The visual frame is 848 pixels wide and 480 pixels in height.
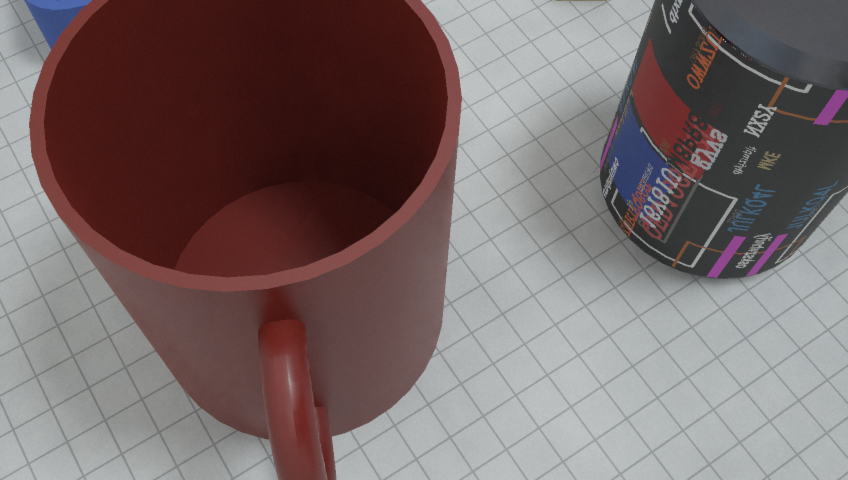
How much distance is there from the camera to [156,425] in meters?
0.27

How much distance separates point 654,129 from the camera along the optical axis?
255 millimetres

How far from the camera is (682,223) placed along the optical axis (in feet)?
0.89

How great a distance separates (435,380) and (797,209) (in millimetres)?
117

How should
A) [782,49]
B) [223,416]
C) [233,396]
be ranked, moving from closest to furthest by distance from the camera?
1. [782,49]
2. [233,396]
3. [223,416]

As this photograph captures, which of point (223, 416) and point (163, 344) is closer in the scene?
point (163, 344)

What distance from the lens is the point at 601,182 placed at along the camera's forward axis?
1.011 feet

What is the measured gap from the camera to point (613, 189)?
0.970ft

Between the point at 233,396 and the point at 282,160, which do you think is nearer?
the point at 233,396

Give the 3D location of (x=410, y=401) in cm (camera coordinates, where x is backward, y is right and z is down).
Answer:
(-27.8, -0.4, 4.9)

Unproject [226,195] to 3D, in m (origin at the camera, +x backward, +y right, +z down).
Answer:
(-0.299, -0.065, -0.015)

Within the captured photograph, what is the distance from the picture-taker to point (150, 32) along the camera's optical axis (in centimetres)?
22.2

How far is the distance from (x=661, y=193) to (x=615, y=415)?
0.226 ft

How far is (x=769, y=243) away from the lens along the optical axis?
272 millimetres

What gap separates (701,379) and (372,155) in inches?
4.87

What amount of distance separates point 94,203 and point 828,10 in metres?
0.18

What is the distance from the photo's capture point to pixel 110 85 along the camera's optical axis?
22.0 cm

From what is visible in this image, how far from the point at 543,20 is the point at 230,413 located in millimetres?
190

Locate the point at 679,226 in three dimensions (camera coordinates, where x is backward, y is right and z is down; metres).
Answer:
(-0.274, 0.077, -0.004)

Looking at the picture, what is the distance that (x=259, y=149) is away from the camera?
0.29 m

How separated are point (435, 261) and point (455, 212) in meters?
0.09

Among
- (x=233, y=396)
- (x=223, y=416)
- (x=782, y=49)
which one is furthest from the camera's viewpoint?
(x=223, y=416)
